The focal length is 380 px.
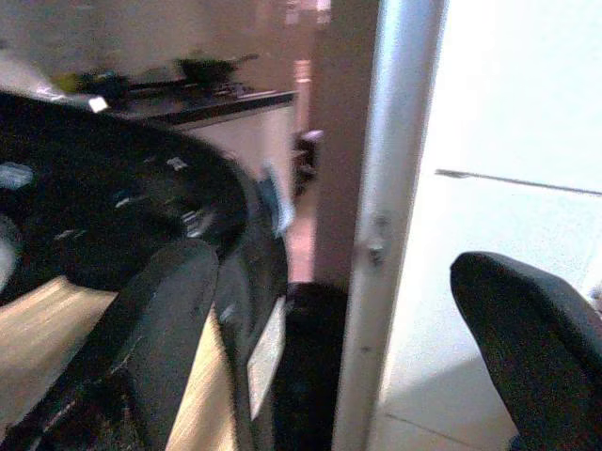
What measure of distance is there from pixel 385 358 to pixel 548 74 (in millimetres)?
298

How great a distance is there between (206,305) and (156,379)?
1.15 inches

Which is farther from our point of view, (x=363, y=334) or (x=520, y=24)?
(x=363, y=334)

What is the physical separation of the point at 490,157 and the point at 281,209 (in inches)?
6.48

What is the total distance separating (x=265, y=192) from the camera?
265mm

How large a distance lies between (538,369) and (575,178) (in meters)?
0.269

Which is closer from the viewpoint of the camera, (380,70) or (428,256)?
(380,70)

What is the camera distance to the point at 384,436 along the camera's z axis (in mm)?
462

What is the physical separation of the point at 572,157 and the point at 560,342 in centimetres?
26.7

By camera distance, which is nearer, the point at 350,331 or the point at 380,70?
the point at 380,70

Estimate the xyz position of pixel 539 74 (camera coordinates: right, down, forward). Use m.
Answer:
(0.159, -0.103, 0.258)

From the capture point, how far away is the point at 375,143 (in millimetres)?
303

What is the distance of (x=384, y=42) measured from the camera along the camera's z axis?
26.8 cm

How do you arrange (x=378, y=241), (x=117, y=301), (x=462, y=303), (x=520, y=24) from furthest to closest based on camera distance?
(x=378, y=241)
(x=520, y=24)
(x=462, y=303)
(x=117, y=301)

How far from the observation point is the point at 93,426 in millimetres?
55

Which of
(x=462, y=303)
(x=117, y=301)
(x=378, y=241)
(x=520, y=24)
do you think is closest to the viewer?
(x=117, y=301)

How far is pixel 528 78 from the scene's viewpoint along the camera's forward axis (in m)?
0.261

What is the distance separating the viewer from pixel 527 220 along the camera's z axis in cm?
30.4

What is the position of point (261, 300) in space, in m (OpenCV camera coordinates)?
(-0.028, 0.048, 0.245)

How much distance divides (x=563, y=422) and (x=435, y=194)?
271 millimetres

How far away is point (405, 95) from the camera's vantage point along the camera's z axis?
0.281 metres

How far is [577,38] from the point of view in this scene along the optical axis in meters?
0.243

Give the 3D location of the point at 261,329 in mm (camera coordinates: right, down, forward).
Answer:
(-28, 66, 245)
